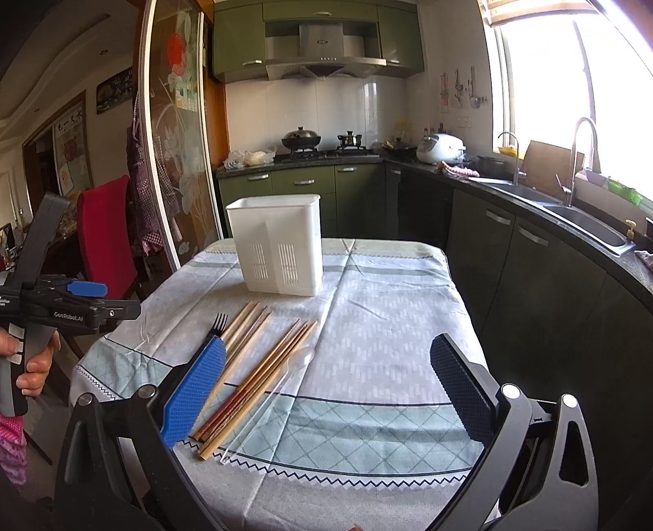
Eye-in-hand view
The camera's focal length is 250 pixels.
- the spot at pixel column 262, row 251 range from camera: 0.390 m
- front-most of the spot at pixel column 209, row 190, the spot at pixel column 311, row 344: the spot at pixel column 311, row 344
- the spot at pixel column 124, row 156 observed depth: 1.815 m
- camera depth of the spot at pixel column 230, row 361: 0.301 m
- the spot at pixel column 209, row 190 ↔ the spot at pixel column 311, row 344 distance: 1.610 m
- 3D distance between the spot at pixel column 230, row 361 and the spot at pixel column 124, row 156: 2.827 m
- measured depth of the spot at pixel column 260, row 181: 1.722 m
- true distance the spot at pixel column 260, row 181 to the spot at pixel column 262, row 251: 1.512 m
